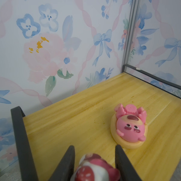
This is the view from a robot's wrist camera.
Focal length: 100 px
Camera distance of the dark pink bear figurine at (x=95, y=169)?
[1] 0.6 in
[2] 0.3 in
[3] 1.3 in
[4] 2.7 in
[4] 2.7 in
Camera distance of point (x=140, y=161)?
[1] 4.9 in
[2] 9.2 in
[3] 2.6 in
[1] 4.9 in
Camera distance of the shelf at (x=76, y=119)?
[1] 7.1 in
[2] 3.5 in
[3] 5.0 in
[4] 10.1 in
[1] 7.1 in
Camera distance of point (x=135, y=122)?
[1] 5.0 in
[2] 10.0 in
[1] 5.0 in
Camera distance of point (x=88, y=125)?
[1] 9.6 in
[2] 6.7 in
[2] 6.7 in
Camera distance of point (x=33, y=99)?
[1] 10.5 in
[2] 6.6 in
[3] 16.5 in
[3] 16.5 in
